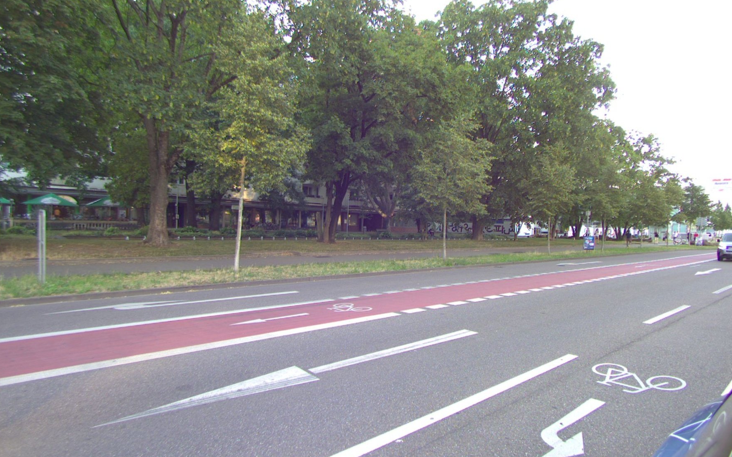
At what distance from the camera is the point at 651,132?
55.1 meters

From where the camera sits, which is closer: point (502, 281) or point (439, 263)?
point (502, 281)

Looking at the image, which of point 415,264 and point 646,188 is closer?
point 415,264

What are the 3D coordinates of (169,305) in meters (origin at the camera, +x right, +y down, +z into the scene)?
(-3.79, 1.44, 7.81)

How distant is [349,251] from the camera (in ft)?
67.9

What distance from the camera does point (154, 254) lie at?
15211mm

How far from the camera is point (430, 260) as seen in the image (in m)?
18.6

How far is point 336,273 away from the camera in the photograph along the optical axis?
1300 cm

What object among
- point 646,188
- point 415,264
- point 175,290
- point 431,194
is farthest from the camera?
point 646,188

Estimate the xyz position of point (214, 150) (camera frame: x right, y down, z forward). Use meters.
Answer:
(-4.33, -2.17, 11.67)

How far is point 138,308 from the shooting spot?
7.53 meters

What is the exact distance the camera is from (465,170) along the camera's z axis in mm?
18262

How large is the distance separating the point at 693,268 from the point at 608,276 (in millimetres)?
6949

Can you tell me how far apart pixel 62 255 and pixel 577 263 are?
21649 millimetres

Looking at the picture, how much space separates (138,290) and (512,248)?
26.0 meters

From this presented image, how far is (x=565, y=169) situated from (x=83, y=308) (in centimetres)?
2599

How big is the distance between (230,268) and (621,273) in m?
14.0

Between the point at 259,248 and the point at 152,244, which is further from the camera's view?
the point at 259,248

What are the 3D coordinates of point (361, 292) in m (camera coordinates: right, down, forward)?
(-0.12, 1.49, 9.83)

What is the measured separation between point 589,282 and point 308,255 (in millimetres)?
11277

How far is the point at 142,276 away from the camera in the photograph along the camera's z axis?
10.9 meters

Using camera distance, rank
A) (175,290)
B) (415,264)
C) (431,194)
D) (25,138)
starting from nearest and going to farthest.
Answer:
(175,290) → (25,138) → (415,264) → (431,194)

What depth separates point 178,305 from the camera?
787cm
